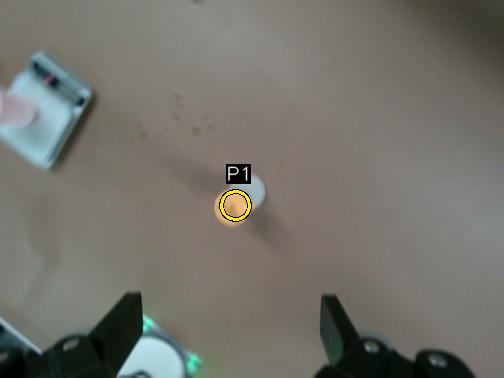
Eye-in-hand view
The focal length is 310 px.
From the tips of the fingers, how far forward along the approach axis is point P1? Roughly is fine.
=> about 28 cm
